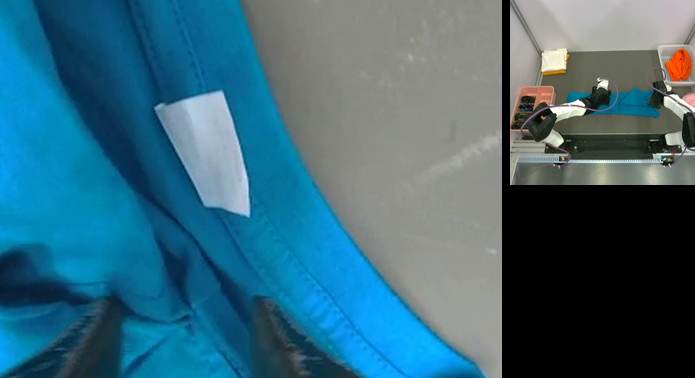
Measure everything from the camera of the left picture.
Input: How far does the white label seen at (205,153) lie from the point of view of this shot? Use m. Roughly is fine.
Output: Estimated at 0.14 metres.
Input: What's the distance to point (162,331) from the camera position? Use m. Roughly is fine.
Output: Roughly 0.15 metres from the viewpoint.
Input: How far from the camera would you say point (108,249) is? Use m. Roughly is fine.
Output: Roughly 0.14 metres.
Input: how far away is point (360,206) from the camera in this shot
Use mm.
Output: Maybe 150 millimetres.
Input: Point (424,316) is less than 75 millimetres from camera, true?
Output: no
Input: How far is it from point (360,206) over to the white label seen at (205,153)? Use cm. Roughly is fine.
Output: Straight line: 4 centimetres.
